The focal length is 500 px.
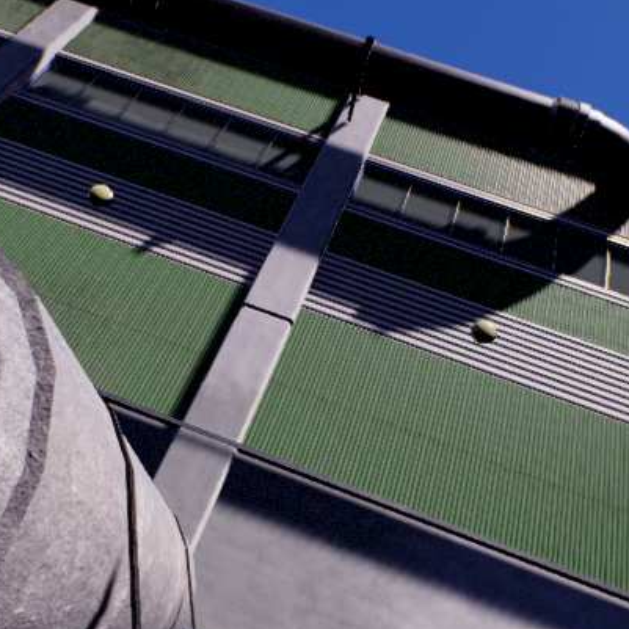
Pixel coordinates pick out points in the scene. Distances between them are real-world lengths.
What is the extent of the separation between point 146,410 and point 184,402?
643 millimetres

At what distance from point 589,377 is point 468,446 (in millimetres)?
2953

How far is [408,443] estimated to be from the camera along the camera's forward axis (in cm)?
829

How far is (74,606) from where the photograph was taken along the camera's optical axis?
6.16 ft

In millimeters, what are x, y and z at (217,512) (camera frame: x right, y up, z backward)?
(-1460, -2975, -7309)

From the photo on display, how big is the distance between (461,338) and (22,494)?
353 inches

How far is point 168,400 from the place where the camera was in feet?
26.8

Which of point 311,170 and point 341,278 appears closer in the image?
point 341,278

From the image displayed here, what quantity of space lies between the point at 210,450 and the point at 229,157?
6.92 m

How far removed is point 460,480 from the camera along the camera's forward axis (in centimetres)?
804

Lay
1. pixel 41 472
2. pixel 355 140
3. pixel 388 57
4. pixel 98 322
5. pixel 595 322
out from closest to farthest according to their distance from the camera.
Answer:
pixel 41 472
pixel 98 322
pixel 595 322
pixel 388 57
pixel 355 140

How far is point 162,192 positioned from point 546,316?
8.24m

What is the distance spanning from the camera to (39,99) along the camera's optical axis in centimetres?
1166

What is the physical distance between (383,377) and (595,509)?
4.02 m

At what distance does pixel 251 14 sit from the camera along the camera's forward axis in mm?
11444

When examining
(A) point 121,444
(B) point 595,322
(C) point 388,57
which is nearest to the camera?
(A) point 121,444

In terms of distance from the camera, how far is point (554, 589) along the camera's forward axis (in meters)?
7.32

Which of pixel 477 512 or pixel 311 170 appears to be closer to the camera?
pixel 477 512

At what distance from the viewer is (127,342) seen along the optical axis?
864 cm

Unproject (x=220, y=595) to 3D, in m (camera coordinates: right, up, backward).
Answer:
(-1.31, -3.92, -6.72)

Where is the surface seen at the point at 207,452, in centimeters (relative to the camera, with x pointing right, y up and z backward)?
(-164, -214, -757)

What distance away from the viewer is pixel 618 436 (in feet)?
29.0

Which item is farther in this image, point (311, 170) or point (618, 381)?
point (311, 170)
